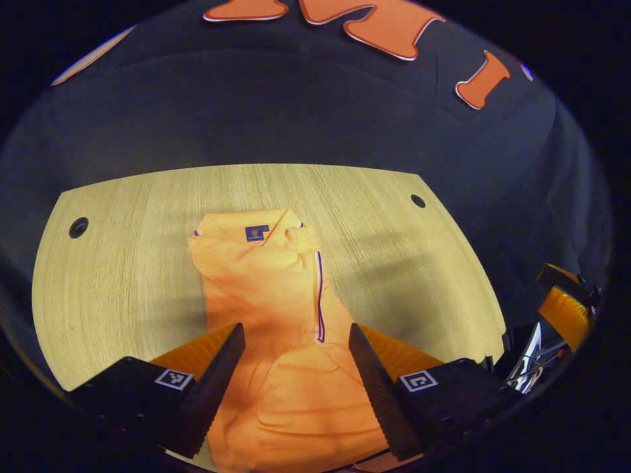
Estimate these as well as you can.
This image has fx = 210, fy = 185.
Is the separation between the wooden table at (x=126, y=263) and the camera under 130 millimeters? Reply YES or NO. NO
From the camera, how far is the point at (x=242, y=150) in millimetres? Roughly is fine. 412 millimeters
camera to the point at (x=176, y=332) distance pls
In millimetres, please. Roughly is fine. 216 millimeters
